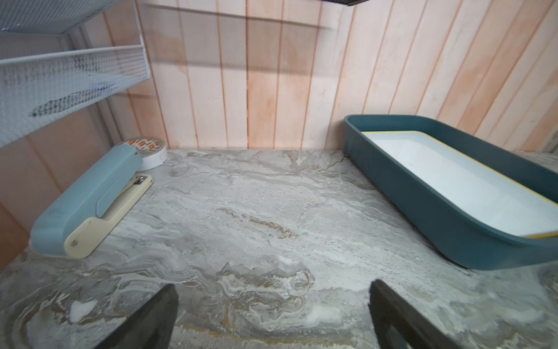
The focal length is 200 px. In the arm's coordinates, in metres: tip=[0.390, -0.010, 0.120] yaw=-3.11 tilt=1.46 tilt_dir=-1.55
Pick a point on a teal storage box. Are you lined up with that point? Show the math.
Teal storage box: at (468, 240)
Going straight down, the gripper lands: below the image
Gap right in the image ≈ 0.217 m
Gap up in the image ≈ 0.090 m
Image right, in the arm's axes = (cos(yaw), sin(yaw)) = (cos(-3.11), sin(-3.11)) = (-1.000, -0.032)
Image up, in the arm's axes = (-sin(yaw), cos(yaw)) = (0.032, -1.000)
Move = gap right × image right + gap up × image up = 0.217 × (-1.000, -0.032) + 0.090 × (0.032, -1.000) = (-0.214, -0.097) m
Goal = tip + move = (0.390, -0.010) + (-0.214, -0.097) = (0.176, -0.107) m
Length of the move = √((-0.214)² + (-0.097)²) = 0.235 m
Lined up (within 0.02 m)? 0.235 ≥ 0.02, so no
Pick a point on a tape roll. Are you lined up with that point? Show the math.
Tape roll: at (150, 147)
Going straight down, the gripper lands: below the image
Gap right in the image ≈ -0.237 m
Gap up in the image ≈ 0.299 m
Image right, in the arm's axes = (cos(yaw), sin(yaw)) = (cos(-3.11), sin(-3.11)) = (-1.000, -0.032)
Image up, in the arm's axes = (-sin(yaw), cos(yaw)) = (0.032, -1.000)
Move = gap right × image right + gap up × image up = -0.237 × (-1.000, -0.032) + 0.299 × (0.032, -1.000) = (0.247, -0.291) m
Goal = tip + move = (0.390, -0.010) + (0.247, -0.291) = (0.637, -0.301) m
Length of the move = √(0.247² + (-0.291)²) = 0.382 m
Lined up (within 0.02 m)? 0.382 ≥ 0.02, so no
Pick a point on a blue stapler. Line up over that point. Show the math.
Blue stapler: at (80, 218)
Going straight down, the gripper lands: below the image
Gap right in the image ≈ -0.209 m
Gap up in the image ≈ 0.105 m
Image right, in the arm's axes = (cos(yaw), sin(yaw)) = (cos(-3.11), sin(-3.11)) = (-1.000, -0.032)
Image up, in the arm's axes = (-sin(yaw), cos(yaw)) = (0.032, -1.000)
Move = gap right × image right + gap up × image up = -0.209 × (-1.000, -0.032) + 0.105 × (0.032, -1.000) = (0.212, -0.098) m
Goal = tip + move = (0.390, -0.010) + (0.212, -0.098) = (0.602, -0.108) m
Length of the move = √(0.212² + (-0.098)²) = 0.234 m
Lined up before moving (within 0.02 m)? 0.234 ≥ 0.02, so no
